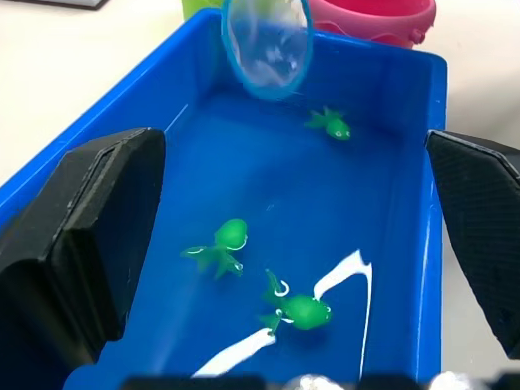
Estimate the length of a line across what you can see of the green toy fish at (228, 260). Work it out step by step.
True span ≈ 2.3 cm
Opposite edges: (215, 241), (238, 275)
Span in the image = √((238 - 215)² + (275 - 241)²) = 41 px
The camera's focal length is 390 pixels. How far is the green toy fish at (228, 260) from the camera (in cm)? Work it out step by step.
Depth = focal length × true span / span in the image = 390 × 2.3 / 41 = 21.9 cm
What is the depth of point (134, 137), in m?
0.078
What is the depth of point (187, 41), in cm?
27.3
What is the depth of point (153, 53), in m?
0.254
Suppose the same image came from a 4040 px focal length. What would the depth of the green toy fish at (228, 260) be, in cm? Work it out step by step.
Depth = focal length × true span / span in the image = 4040 × 2.3 / 41 = 226.6 cm
